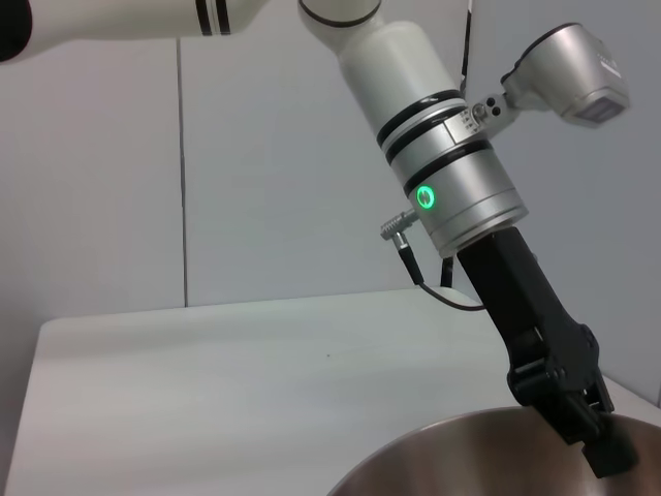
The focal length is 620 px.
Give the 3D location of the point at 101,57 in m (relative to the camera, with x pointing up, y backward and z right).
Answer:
(0.226, -0.743, -0.277)

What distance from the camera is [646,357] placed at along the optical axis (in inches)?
25.60

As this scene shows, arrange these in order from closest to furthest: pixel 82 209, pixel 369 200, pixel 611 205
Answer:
1. pixel 611 205
2. pixel 82 209
3. pixel 369 200

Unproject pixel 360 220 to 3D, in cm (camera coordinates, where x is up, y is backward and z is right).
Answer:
(4.2, -91.8, 3.5)

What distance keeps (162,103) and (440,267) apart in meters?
0.483

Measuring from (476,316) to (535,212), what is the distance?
0.567 ft

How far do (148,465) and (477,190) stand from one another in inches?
13.40

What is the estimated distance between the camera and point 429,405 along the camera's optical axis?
0.624 metres

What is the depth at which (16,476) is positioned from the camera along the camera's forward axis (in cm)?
48.5

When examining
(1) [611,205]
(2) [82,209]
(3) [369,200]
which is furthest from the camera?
(3) [369,200]

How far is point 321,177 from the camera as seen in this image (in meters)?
0.877

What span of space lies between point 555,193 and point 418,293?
0.282 meters

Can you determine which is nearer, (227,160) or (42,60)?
(42,60)

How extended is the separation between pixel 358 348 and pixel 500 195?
0.400 metres

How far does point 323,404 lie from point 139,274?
0.349 m

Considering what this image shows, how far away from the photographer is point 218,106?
802 millimetres

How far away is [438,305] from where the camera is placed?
0.921 m

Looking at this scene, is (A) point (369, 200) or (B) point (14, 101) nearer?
(B) point (14, 101)

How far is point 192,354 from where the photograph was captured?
2.342 feet

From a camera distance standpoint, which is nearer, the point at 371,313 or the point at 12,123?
the point at 12,123

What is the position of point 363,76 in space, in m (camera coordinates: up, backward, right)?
(0.114, -0.414, 0.017)

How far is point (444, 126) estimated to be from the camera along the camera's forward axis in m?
0.395

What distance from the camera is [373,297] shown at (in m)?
0.940
